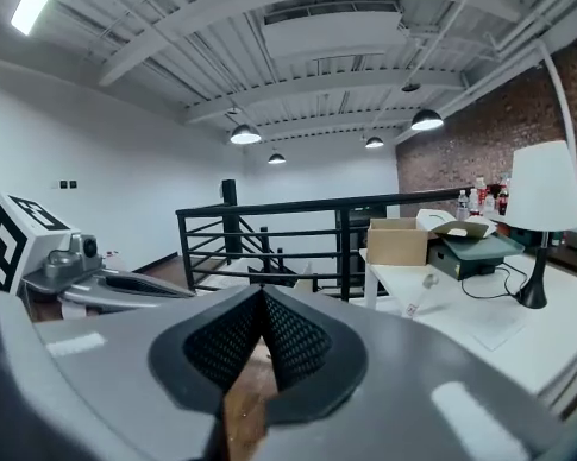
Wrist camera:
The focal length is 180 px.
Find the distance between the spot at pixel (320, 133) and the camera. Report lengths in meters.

Approximately 5.61 meters.

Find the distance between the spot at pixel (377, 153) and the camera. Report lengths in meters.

Approximately 5.55 meters.

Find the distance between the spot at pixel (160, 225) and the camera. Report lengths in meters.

Approximately 2.63 meters.

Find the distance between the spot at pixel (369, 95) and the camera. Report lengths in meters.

Approximately 3.10 meters.

